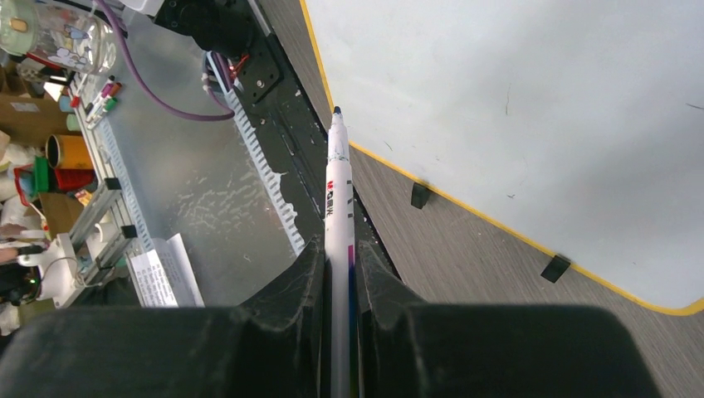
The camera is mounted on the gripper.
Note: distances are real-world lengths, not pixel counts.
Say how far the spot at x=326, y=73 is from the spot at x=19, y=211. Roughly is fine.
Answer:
A straight line from the spot at x=326, y=73 to the spot at x=19, y=211 would be 3.08 m long.
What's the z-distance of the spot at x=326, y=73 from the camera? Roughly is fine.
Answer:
The distance from the camera to the spot at x=326, y=73 is 0.36 m.
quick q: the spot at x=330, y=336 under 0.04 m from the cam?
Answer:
no
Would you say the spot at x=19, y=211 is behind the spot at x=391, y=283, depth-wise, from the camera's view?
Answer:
yes
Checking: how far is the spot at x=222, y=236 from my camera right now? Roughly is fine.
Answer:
The distance from the camera to the spot at x=222, y=236 comes out to 0.59 m.
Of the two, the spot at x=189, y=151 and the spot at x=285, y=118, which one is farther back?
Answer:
Given the spot at x=189, y=151 and the spot at x=285, y=118, the farther one from the lens is the spot at x=189, y=151.
